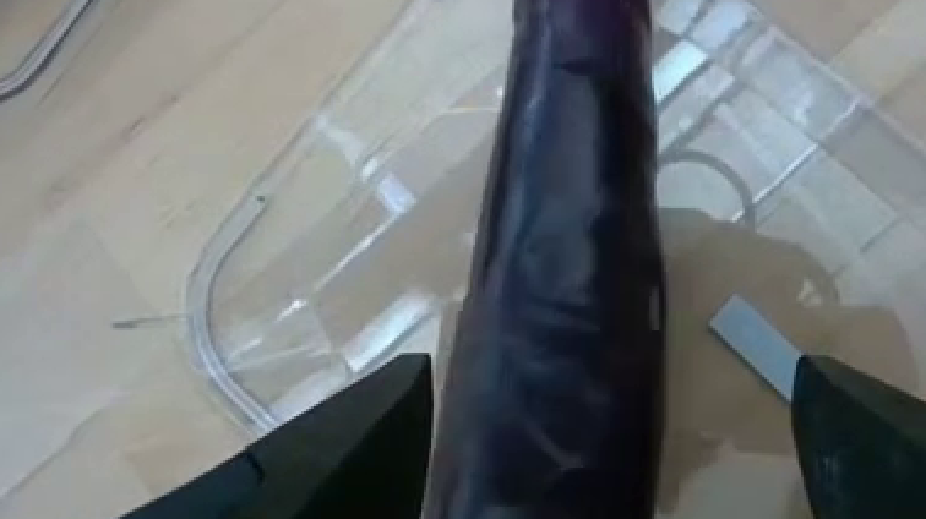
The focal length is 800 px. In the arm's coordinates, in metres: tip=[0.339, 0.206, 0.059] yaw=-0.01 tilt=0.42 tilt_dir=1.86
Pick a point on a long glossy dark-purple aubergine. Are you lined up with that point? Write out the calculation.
Long glossy dark-purple aubergine: at (554, 268)
Spot straight below the gripper: (624, 381)
Error right in the picture: about -0.010 m
Error up in the picture: about 0.017 m
Picture right, in the arm's axes = (cos(yaw), sin(yaw)) = (cos(-0.01), sin(-0.01)) = (1.000, -0.010)
Picture up, in the arm's axes = (-sin(yaw), cos(yaw)) = (0.010, 1.000)
Move = error right * picture right + error up * picture up = -0.010 * (1.000, -0.010) + 0.017 * (0.010, 1.000) = (-0.010, 0.017) m
Target = tip + move = (0.339, 0.206) + (-0.010, 0.017) = (0.329, 0.223) m
Distance to move = sqrt((-0.010)^2 + 0.017^2) = 0.01972 m
Lined up (within 0.02 m)? 0.01972 < 0.02, so yes
